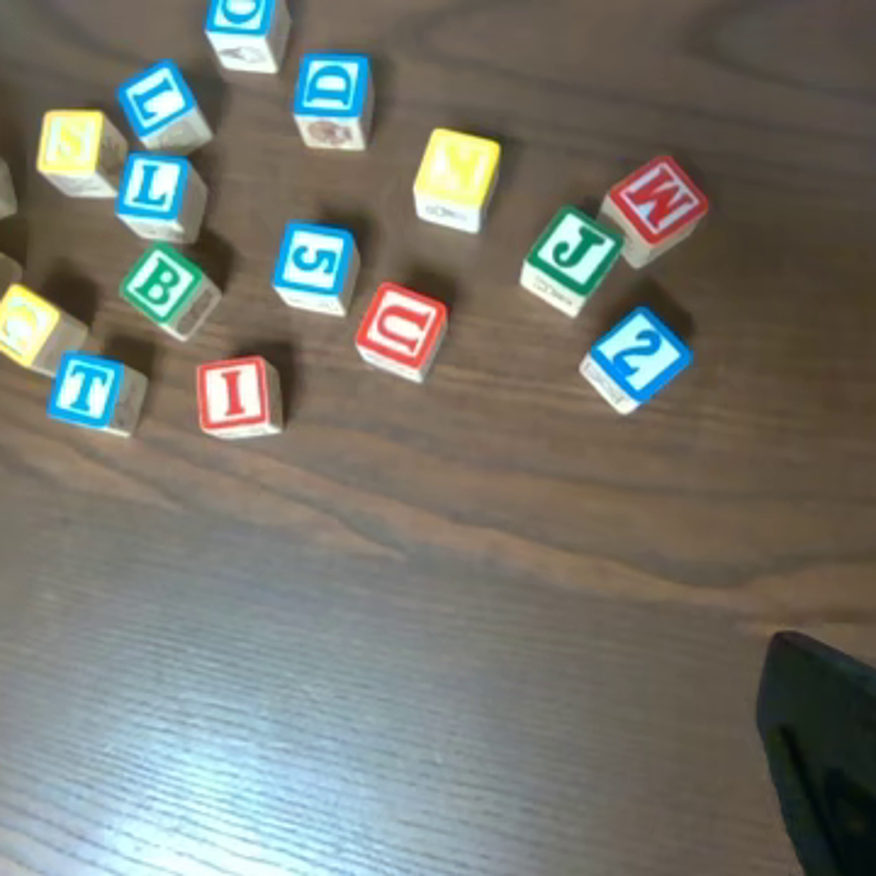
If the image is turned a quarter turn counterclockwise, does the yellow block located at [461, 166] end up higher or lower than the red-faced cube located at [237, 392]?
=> Higher
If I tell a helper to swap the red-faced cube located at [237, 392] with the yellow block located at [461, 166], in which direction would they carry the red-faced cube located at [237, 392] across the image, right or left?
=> Right
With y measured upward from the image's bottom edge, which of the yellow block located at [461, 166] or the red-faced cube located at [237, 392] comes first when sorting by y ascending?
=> The red-faced cube
